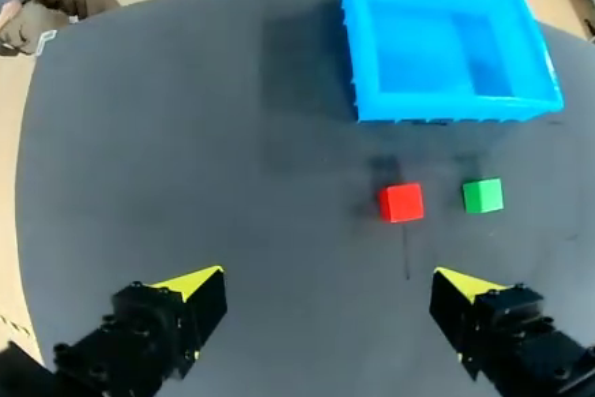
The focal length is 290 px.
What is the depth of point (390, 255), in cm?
25.0
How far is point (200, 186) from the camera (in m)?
0.241
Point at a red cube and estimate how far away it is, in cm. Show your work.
Pixel: (400, 203)
Edge pixels: (398, 185), (404, 223)
Apparent size = sqrt((404 - 398)**2 + (223 - 185)**2) = 38 px
Physical size ~ 3.2 cm
Depth = focal length * physical size / apparent size = 290 * 3.2 / 38 = 24.4 cm
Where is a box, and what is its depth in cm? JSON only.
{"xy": [445, 38], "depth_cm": 29.1}
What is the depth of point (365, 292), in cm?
24.2
